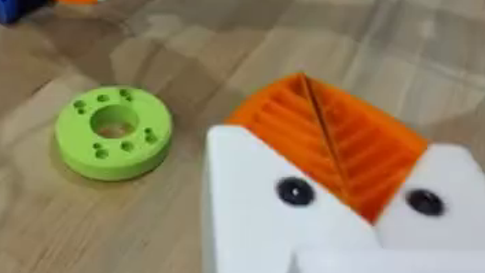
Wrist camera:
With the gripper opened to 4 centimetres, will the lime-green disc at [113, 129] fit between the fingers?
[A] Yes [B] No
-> B
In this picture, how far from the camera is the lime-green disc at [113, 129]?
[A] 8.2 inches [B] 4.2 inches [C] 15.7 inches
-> C
